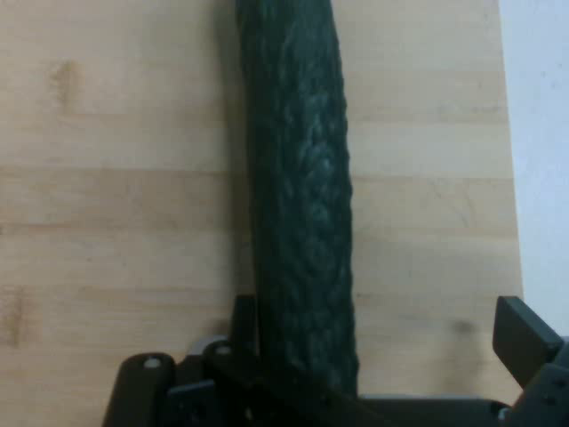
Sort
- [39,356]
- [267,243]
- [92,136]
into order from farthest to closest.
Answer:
[92,136]
[39,356]
[267,243]

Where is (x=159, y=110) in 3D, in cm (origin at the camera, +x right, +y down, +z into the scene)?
(-5.2, -4.2, 22.3)

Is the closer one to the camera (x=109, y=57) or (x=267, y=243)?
(x=267, y=243)

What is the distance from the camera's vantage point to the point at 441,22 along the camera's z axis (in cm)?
23.4

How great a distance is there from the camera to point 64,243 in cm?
21.0

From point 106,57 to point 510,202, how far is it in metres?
0.177

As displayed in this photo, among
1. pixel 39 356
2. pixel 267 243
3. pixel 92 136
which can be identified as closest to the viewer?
pixel 267 243

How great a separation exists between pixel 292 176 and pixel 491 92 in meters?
0.113

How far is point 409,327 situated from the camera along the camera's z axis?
0.206 meters

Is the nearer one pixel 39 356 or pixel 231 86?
pixel 39 356

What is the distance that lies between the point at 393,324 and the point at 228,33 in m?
0.137

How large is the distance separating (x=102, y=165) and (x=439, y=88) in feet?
0.467

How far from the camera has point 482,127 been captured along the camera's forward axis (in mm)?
224

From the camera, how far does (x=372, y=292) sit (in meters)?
0.209

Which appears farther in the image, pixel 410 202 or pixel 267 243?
pixel 410 202

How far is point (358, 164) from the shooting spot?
0.720 ft

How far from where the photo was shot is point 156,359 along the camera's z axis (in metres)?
0.123

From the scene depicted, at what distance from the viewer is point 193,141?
22.0 cm

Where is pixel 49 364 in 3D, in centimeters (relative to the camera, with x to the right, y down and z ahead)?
(-8.6, 5.5, 19.9)

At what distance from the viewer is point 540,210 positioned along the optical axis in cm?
22.6

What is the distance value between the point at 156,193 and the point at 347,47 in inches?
3.99

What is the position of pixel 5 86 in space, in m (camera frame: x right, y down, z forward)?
(-0.115, -0.052, 0.224)
